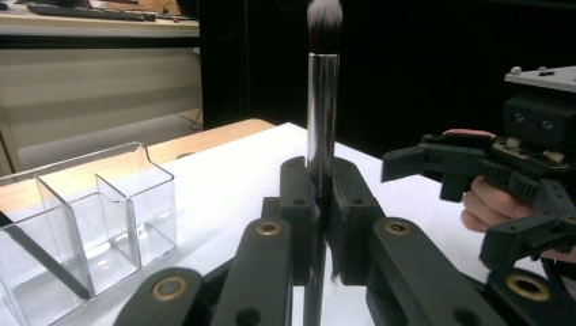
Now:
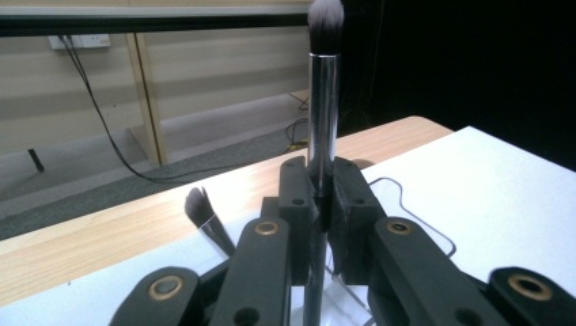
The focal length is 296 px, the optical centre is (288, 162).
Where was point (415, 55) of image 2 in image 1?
[278, 73]
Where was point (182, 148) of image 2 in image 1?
hidden
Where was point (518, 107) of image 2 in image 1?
[353, 112]
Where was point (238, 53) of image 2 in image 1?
[111, 75]
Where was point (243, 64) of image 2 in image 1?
[119, 86]
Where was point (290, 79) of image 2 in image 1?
[174, 100]
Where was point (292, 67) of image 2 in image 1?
[175, 88]
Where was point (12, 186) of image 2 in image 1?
out of view
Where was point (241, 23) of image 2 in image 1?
[100, 44]
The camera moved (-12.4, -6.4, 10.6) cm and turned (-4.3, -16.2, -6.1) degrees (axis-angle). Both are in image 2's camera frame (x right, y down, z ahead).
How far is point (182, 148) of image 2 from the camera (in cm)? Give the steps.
Same point in image 1: hidden, so can't triangulate
Depth ≈ 156.9 cm
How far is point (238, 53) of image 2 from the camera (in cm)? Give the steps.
Same point in image 1: (111, 75)
Lens distortion: small
Without the rotation = (111, 75) rotated by (4.3, 16.2, 6.1) degrees = (217, 49)
Shift in x = 217 - 238 = -21 px
Pixels from centre = 217 - 288 = -71 px
Depth = (focal length * move right - pixels from centre * move ahead) / shift = (296 * (-12.4) - (-71) * 10.6) / (-21) = (-3670.4 - (-752.6)) / (-21) = -2917.8 / (-21) = 138.9 cm
